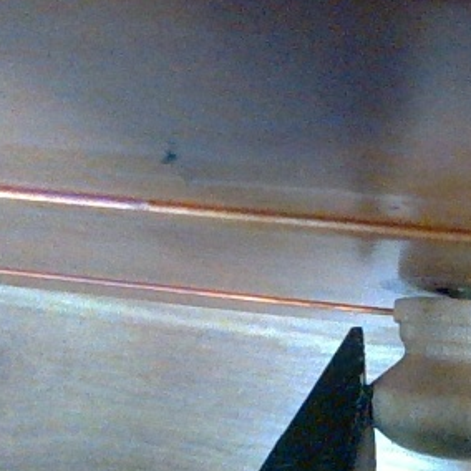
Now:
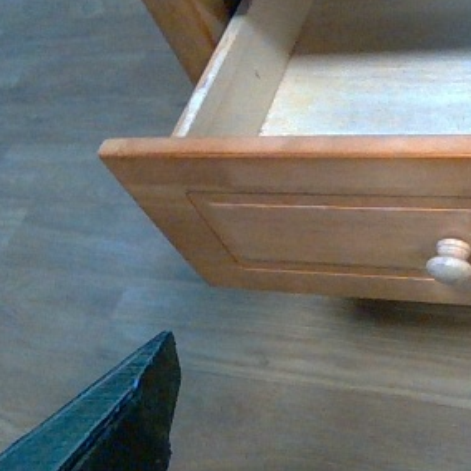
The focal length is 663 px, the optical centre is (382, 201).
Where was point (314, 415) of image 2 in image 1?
[121, 369]
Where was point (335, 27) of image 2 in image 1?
out of view
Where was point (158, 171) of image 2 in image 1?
out of view
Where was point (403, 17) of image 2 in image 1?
out of view
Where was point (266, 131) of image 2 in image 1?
out of view
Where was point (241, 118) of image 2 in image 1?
out of view
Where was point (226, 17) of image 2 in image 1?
out of view
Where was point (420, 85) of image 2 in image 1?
out of view
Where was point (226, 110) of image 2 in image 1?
out of view
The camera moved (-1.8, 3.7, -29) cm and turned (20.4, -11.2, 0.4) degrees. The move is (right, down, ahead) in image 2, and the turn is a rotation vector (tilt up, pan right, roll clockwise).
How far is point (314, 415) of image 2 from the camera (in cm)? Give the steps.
Same point in image 1: (121, 369)
Lens distortion: small
With the camera's turn undone = (121, 369) rotated by (-20.4, 11.2, -0.4) degrees = (234, 640)
Parallax in y = 640 - 415 = 225 px
Pixels from centre = 640 - 201 = 439 px
Depth = (focal length * move down - pixels from centre * move ahead) / parallax = (663 * 3.7 - 439 * (-29)) / 225 = (2453.1 - (-12731)) / 225 = 15184.1 / 225 = 67.5 cm
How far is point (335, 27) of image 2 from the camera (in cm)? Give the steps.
Same point in image 1: out of view, so can't triangulate
Depth by eye ~ 55.4 cm
